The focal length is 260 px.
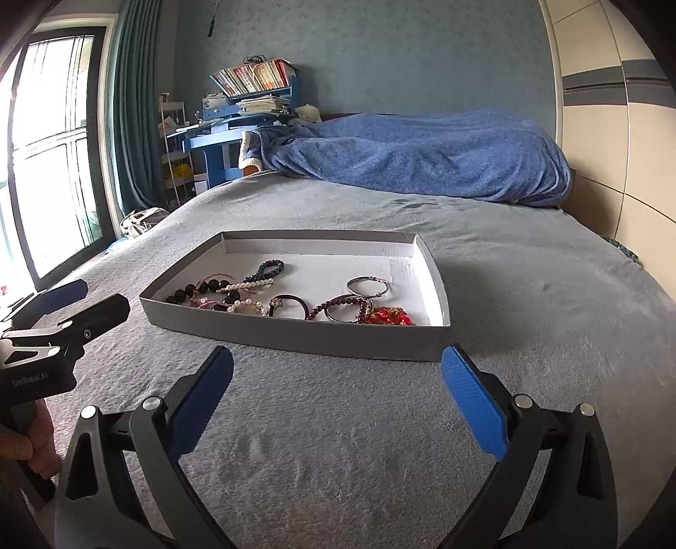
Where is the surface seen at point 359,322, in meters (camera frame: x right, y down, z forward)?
(0.022, 0.041, 0.233)

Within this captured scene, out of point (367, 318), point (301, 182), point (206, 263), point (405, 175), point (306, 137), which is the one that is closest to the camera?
point (367, 318)

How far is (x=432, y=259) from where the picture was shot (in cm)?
27.3

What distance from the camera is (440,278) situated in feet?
0.773

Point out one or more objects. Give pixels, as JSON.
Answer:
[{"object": "black hair tie", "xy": [291, 304]}, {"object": "window", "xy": [46, 148]}]

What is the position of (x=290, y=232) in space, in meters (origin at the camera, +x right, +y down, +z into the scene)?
(-0.062, -0.063, 0.360)

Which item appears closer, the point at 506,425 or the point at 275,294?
the point at 506,425

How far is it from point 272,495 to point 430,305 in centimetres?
21.1

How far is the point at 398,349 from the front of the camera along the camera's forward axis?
188mm

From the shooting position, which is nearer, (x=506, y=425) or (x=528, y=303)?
(x=506, y=425)

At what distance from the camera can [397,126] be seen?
101.9 centimetres

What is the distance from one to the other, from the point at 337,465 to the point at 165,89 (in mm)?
2653

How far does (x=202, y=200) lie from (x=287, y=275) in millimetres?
517

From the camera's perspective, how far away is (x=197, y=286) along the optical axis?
281mm

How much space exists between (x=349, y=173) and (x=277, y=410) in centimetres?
93.2

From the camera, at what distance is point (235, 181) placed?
32.65 inches

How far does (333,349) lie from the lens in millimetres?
197

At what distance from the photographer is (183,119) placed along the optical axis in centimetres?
168.4
